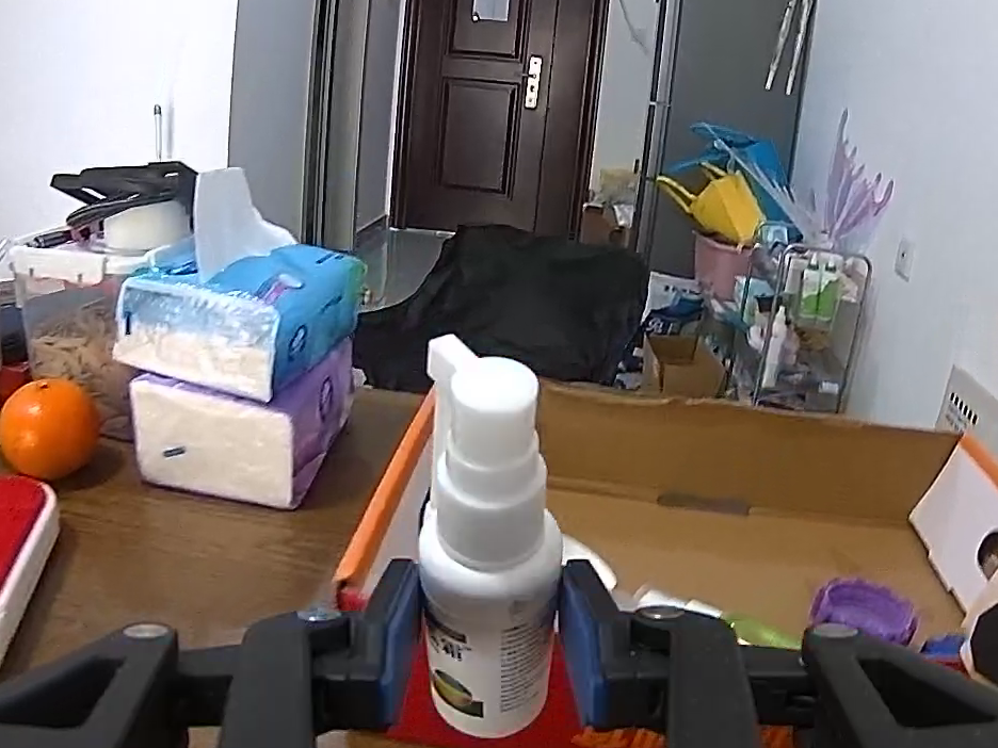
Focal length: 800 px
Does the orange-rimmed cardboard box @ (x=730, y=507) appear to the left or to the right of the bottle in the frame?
right
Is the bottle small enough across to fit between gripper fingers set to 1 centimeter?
nope
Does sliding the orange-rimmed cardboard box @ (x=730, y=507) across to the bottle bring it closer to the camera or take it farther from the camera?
closer
